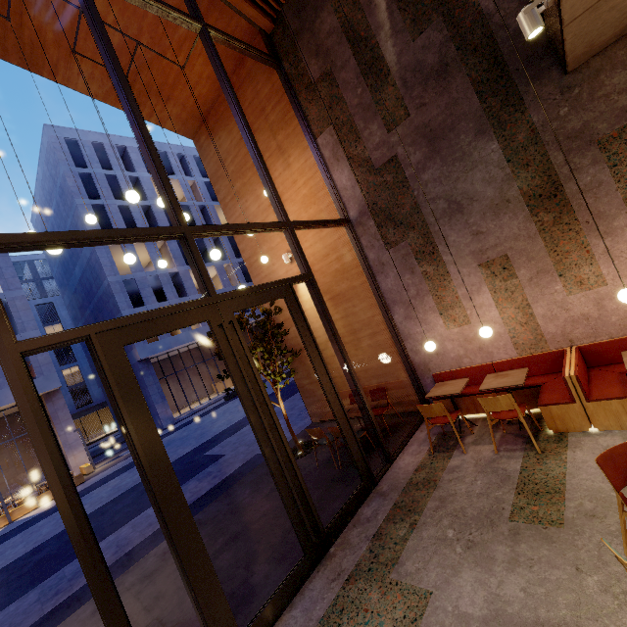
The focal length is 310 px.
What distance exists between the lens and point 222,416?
19734 millimetres

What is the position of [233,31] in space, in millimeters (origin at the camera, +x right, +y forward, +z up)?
(-1854, 7281, 6542)

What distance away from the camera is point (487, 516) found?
141 inches

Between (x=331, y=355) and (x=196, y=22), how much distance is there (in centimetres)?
741

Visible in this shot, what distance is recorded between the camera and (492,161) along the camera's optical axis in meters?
5.16

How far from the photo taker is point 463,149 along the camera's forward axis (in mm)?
5375

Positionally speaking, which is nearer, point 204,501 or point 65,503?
point 65,503

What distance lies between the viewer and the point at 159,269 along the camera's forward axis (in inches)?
1129

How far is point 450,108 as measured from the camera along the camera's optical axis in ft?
17.6

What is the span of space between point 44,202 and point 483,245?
133ft

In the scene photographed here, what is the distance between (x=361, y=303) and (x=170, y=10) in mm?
6374

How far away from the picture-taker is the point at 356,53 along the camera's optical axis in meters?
6.10

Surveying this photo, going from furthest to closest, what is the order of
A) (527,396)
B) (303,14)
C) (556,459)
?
(303,14)
(527,396)
(556,459)

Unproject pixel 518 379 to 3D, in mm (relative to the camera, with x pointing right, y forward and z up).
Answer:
(3148, 4809, -1014)

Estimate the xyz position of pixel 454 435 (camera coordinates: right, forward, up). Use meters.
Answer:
(2.49, 5.55, -2.16)

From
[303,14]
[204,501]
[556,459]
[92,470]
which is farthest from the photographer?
[92,470]

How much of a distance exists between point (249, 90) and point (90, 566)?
9456mm

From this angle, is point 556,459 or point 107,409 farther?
point 107,409

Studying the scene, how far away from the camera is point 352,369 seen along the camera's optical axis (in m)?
5.52

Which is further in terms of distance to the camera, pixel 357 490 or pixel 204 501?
pixel 204 501

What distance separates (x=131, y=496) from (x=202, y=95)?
1344 centimetres

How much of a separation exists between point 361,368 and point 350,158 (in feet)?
16.1

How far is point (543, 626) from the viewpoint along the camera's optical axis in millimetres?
2387
